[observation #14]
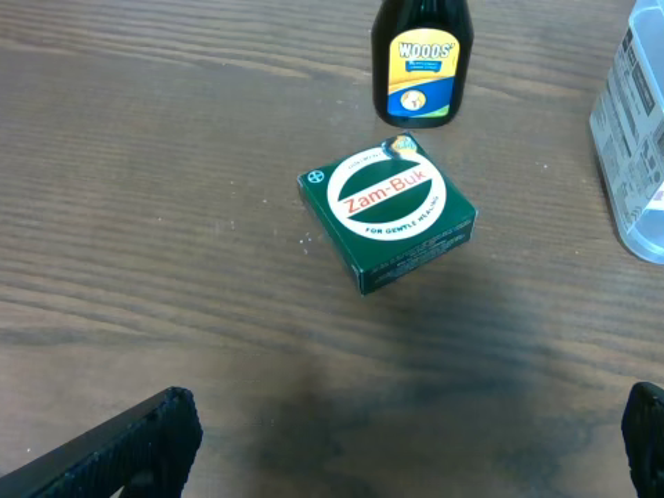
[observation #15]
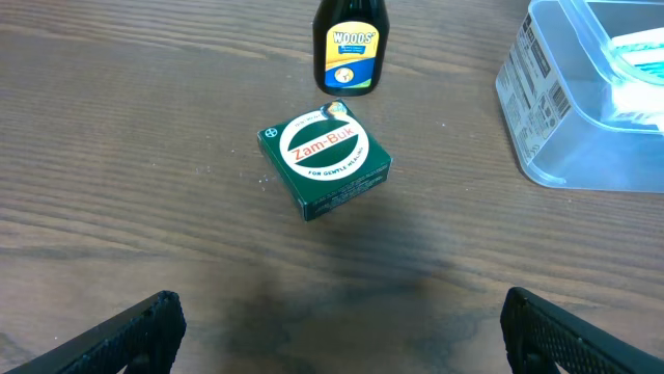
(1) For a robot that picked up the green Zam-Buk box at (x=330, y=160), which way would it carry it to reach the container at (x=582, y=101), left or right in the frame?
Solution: right
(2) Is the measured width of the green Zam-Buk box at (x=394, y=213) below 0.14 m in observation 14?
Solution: Yes.
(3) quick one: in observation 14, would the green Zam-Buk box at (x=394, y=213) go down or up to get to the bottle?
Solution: up
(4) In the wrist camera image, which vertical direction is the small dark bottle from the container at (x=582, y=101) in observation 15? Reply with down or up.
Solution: up
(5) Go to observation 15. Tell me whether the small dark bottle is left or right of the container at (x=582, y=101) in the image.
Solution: left
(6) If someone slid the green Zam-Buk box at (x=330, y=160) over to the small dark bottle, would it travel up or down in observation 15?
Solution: up
